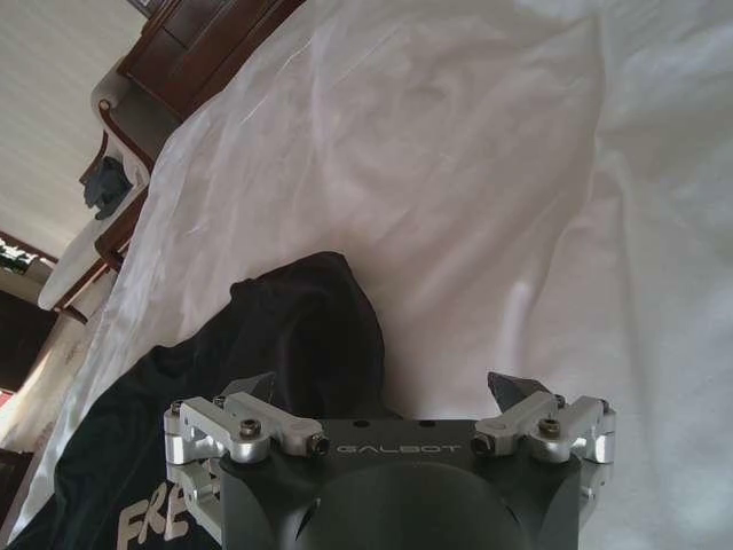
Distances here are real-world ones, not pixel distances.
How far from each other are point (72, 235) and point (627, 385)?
14.998ft

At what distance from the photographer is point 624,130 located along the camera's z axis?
28.9 cm

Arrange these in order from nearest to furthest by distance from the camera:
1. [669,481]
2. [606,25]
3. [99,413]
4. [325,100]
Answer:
1. [669,481]
2. [606,25]
3. [99,413]
4. [325,100]

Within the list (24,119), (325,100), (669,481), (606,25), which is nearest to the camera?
(669,481)

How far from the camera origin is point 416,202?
0.41m

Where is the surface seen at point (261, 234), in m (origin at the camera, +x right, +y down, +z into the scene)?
(-0.129, -0.057, 0.579)

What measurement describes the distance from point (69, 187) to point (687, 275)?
4288 millimetres

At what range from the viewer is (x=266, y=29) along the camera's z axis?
8.443ft

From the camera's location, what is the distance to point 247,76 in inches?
44.39

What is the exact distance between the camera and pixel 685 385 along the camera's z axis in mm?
201

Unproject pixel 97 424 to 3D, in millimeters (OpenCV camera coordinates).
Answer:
(-336, 186, 566)

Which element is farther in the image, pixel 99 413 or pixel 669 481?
pixel 99 413

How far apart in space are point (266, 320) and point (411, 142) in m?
0.23

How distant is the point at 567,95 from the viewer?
34.7 centimetres

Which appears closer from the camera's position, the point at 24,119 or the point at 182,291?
the point at 182,291

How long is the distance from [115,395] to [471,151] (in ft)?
1.71

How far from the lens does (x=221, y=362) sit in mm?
482

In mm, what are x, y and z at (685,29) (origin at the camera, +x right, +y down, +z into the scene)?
(217, -167, 299)

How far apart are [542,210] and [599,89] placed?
0.11 meters

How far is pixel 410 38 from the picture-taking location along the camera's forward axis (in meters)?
0.57

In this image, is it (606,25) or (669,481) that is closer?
(669,481)

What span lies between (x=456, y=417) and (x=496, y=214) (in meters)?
0.15

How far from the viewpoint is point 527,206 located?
0.32m
